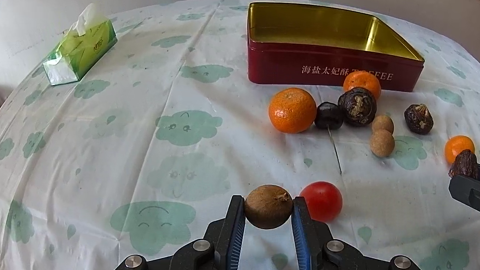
Question: If a laser pointer held at the small brown round fruit at pixel x=269, y=204 put its dot on the green tissue pack at pixel x=89, y=38, in which direction across the image was it shining, right or left?
(A) right
(B) left
Answer: B

Question: Imagine walking toward the camera from a point far beyond both objects along its line of sight. Which would you reach first, the green tissue pack at pixel x=89, y=38 or the small brown round fruit at pixel x=269, y=204?
(A) the green tissue pack
(B) the small brown round fruit
Answer: A

Question: In normalised coordinates running from -1 at the right edge to +1 at the left edge, is the green tissue pack at pixel x=89, y=38's horizontal coordinate positive or negative?
(A) negative
(B) positive
Answer: B

Question: Suppose a sound pulse were emitted from the camera. Which would it hit sooner, the green tissue pack at pixel x=89, y=38 or the small brown round fruit at pixel x=269, y=204?
(A) the green tissue pack
(B) the small brown round fruit
Answer: B

